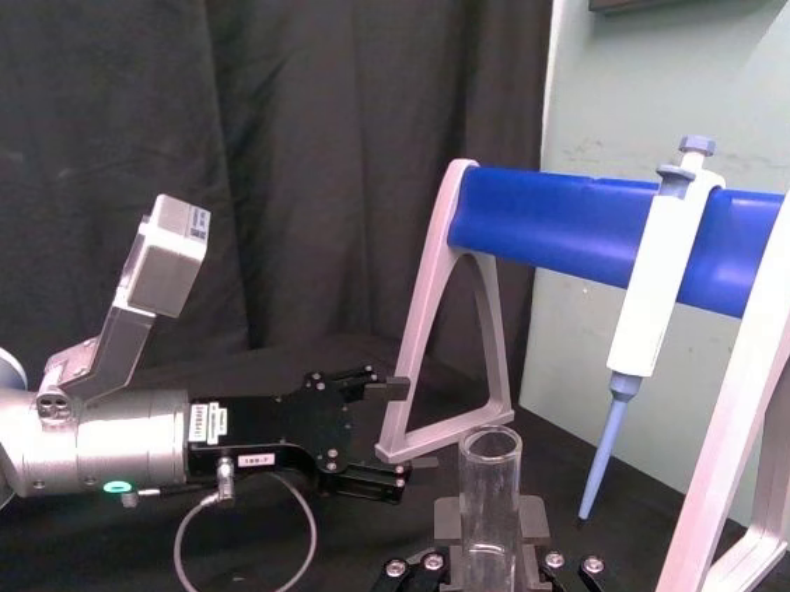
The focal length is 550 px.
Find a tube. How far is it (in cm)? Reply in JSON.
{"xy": [483, 559], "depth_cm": 14.3}
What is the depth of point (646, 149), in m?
0.782
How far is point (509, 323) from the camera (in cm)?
102.1
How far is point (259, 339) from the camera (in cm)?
81.4
